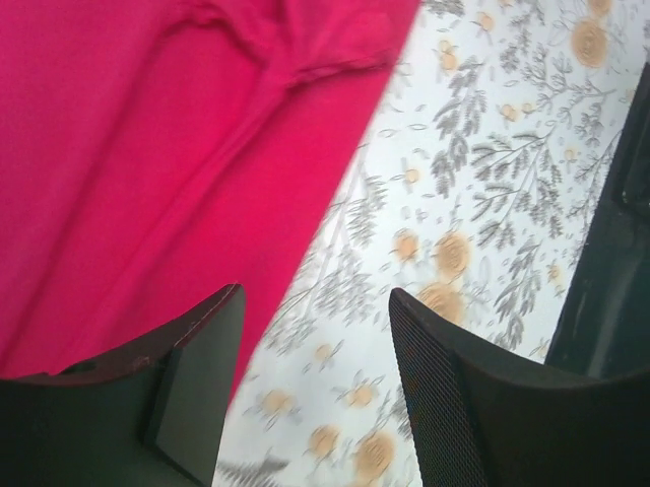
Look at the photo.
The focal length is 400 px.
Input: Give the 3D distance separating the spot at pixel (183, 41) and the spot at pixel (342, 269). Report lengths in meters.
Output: It's about 0.163 meters.
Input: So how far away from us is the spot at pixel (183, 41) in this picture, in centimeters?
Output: About 22.0 centimeters from the camera.
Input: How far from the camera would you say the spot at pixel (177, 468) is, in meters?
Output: It's roughly 0.083 meters from the lens.
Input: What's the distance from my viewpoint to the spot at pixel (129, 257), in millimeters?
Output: Approximately 213 millimeters.
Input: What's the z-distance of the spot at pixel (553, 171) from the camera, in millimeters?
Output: 315 millimeters or so.
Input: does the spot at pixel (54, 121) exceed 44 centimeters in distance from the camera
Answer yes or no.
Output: No.
